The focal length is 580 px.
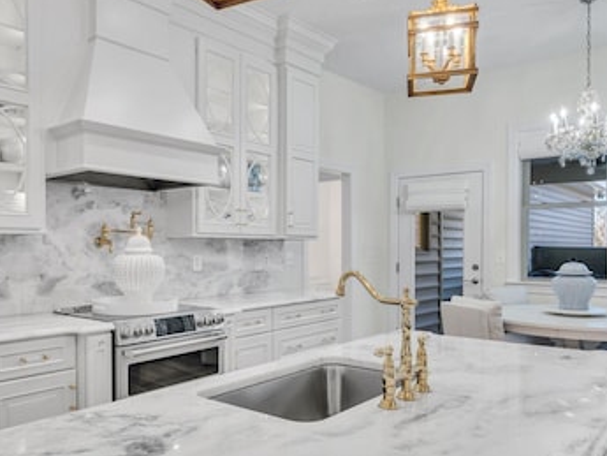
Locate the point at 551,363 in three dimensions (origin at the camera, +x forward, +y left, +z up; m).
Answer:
(1.95, -0.79, -0.44)

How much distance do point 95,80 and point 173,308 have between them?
49.9 inches

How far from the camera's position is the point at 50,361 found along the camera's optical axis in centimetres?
244

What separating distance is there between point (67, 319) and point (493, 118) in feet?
14.6

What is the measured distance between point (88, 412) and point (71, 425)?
0.09m

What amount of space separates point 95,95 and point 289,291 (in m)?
2.57

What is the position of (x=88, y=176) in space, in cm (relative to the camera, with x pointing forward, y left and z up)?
(313, 120, 28)

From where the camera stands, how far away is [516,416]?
1.37 meters

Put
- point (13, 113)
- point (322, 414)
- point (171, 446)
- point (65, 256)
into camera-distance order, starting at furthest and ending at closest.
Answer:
point (65, 256)
point (13, 113)
point (322, 414)
point (171, 446)

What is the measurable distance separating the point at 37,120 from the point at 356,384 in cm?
202

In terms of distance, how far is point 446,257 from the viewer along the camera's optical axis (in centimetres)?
657

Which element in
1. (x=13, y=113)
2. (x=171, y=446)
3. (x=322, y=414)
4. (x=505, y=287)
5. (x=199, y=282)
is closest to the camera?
(x=171, y=446)

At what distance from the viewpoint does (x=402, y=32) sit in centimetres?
472

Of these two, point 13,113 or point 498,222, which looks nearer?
point 13,113

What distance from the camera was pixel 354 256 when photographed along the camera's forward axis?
5.90 meters

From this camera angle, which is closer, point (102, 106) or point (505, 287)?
point (102, 106)

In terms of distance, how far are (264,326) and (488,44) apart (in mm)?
3024

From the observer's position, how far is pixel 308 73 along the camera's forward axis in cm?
464

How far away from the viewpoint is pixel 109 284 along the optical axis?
339 centimetres

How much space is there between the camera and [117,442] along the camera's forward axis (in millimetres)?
1101

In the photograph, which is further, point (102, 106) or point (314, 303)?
point (314, 303)

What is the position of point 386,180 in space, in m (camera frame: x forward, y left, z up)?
(6.38, -0.86, 0.50)

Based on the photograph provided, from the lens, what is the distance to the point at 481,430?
126cm
